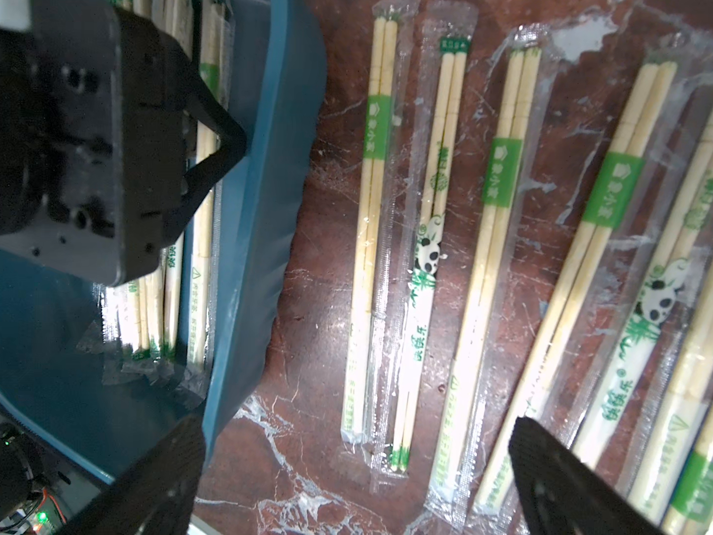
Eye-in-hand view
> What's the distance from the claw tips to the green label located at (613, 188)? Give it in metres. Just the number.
0.128
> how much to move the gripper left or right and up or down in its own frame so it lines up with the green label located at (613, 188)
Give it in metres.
right: 0.101, then up: 0.047
